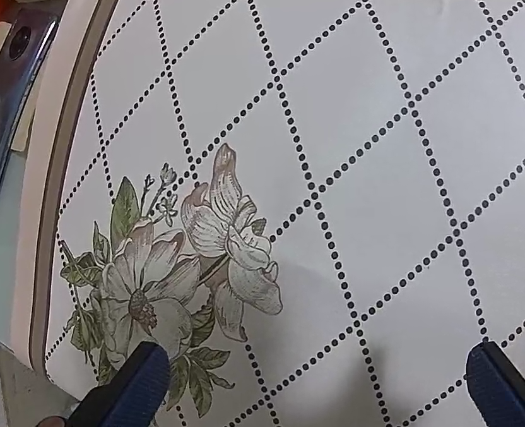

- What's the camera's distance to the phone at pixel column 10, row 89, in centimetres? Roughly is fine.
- 26 centimetres
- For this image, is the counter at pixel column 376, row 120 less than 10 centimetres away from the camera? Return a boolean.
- false
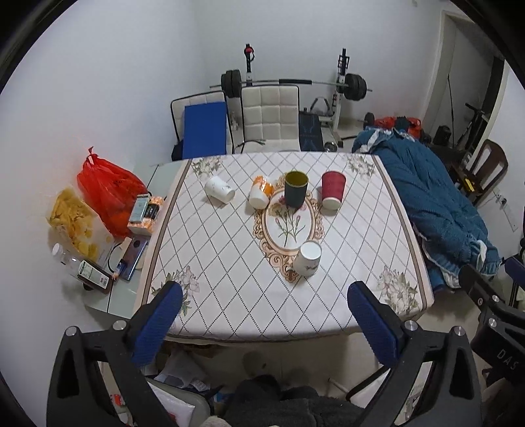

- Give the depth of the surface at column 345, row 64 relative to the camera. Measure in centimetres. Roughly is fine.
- 149 centimetres
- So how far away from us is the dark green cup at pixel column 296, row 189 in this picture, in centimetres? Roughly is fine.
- 58 centimetres
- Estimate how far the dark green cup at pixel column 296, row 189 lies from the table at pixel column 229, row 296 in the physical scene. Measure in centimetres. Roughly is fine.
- 35 centimetres
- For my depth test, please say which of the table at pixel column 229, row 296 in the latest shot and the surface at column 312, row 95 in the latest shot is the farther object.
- the surface at column 312, row 95 in the latest shot
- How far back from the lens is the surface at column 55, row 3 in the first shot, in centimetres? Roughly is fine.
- 24 centimetres
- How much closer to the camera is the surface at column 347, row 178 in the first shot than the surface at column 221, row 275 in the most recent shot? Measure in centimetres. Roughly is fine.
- 36 centimetres
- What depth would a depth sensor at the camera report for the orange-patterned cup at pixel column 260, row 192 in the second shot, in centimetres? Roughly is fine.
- 61 centimetres
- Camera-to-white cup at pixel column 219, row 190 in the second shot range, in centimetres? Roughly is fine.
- 64 centimetres
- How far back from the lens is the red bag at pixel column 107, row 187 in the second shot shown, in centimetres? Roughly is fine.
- 54 centimetres
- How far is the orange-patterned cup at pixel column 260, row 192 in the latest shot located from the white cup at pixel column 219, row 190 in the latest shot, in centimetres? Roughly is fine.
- 14 centimetres
